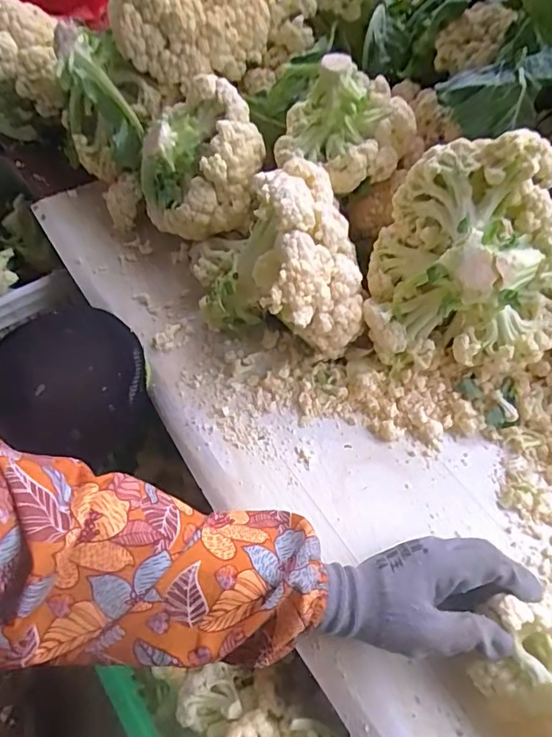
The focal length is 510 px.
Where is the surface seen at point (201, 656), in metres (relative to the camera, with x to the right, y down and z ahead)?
(-0.051, 0.195, 0.323)

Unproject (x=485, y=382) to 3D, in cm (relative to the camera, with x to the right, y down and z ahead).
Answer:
(20.8, 1.6, 50.7)

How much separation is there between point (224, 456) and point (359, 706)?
0.795 feet

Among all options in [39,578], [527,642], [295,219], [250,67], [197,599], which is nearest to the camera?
[39,578]

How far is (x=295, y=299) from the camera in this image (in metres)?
0.45

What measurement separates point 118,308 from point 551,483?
1.653 ft

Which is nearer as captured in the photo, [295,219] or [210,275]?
[295,219]

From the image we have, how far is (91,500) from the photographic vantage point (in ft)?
1.02

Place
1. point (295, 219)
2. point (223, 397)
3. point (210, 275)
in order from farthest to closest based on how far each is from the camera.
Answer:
point (210, 275) → point (223, 397) → point (295, 219)

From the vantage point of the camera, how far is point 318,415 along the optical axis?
514 mm

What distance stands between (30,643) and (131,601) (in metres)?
0.06

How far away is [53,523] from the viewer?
0.28 m

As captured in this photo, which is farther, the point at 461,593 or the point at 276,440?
the point at 276,440

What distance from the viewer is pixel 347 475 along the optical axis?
1.561ft

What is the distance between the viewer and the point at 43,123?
0.78 meters

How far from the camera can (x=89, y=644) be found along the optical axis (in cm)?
30.9

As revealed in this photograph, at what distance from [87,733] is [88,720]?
1.4 centimetres

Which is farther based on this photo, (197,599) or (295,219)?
(295,219)

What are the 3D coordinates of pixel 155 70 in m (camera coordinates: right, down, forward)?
(-0.146, -0.355, 0.652)

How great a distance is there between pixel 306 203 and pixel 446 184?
0.412ft

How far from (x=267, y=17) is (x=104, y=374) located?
19.39 inches

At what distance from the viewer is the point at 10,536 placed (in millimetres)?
269

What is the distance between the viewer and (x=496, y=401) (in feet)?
1.64
